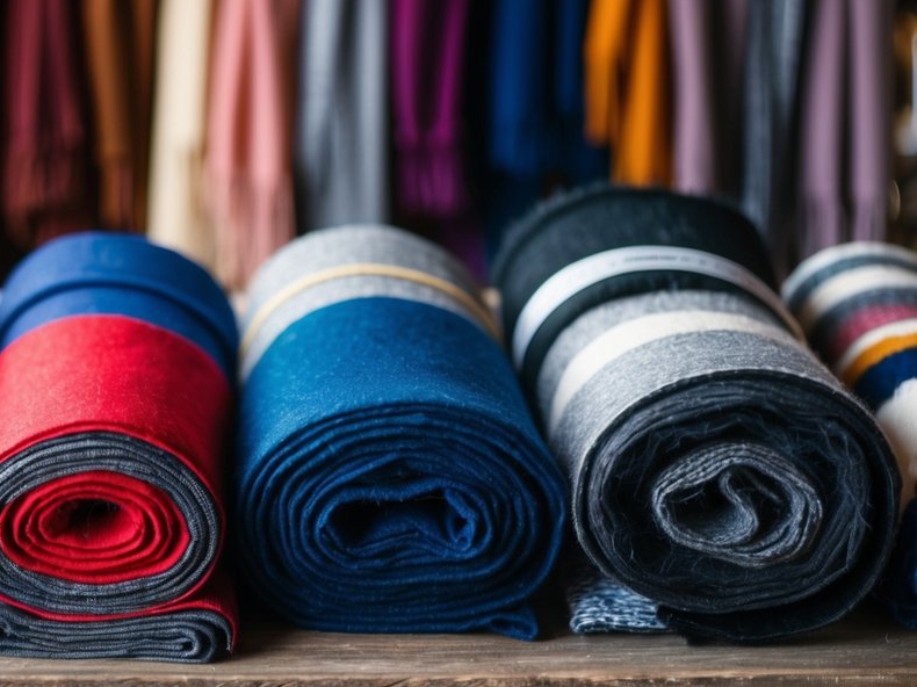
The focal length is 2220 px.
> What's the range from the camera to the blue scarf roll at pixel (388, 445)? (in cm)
98.7 centimetres
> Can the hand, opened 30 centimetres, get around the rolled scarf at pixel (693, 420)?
yes
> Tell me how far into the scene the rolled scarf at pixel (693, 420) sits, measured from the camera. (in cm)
97.3 centimetres
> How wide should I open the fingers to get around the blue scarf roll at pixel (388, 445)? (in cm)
13.5 centimetres
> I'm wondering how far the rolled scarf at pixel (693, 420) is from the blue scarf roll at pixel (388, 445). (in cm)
13.4 centimetres
